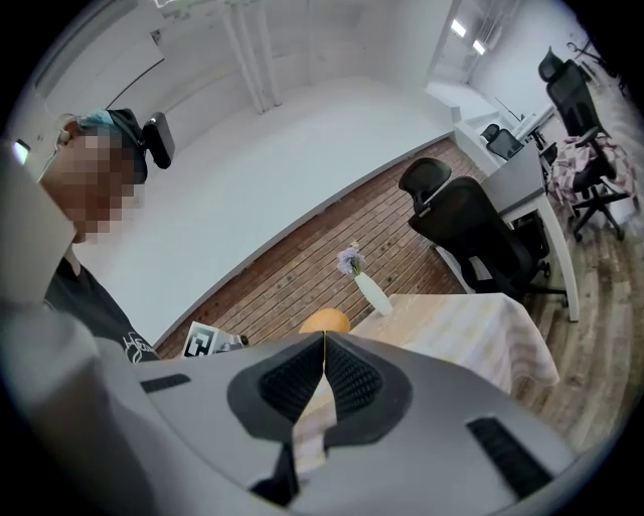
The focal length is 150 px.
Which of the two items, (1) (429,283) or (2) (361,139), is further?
(2) (361,139)

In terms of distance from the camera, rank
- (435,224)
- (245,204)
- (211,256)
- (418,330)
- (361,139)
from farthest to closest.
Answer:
(361,139) → (245,204) → (211,256) → (435,224) → (418,330)

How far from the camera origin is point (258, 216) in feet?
3.037

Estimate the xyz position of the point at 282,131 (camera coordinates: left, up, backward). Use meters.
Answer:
(0.386, 1.134, -1.117)

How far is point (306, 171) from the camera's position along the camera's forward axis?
3.288 feet

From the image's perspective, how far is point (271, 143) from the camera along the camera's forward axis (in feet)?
3.543

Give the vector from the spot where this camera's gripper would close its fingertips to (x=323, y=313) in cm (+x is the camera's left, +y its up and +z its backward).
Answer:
(-0.5, -3.5, -12.0)

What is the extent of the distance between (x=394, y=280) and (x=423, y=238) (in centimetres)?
41.2

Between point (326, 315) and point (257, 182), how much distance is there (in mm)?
1104

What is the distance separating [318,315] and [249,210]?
961mm

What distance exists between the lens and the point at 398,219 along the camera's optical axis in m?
1.060

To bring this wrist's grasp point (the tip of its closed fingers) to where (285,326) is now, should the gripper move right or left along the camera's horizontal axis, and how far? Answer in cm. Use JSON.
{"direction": "left", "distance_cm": 24.3}

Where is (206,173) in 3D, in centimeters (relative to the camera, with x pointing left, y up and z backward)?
(102.2, 72.0, -102.1)

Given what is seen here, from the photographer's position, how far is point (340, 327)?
0.737 ft

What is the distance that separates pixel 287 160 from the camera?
1.029 metres

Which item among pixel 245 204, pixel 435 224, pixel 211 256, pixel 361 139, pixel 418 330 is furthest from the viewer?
pixel 361 139

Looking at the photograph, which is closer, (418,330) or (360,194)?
(418,330)

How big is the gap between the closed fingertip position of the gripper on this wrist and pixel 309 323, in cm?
12.2

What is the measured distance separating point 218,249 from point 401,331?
42.60 inches

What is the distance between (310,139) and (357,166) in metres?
0.489

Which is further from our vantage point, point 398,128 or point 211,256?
point 398,128

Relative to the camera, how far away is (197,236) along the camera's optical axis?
900 millimetres

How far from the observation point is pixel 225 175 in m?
1.008

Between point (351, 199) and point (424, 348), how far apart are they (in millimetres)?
1035

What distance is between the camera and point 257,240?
2.918 ft

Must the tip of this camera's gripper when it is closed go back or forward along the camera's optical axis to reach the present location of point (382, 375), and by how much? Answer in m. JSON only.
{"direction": "back", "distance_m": 0.051}

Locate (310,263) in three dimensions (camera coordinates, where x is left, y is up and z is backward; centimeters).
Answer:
(9.4, -4.2, -98.2)
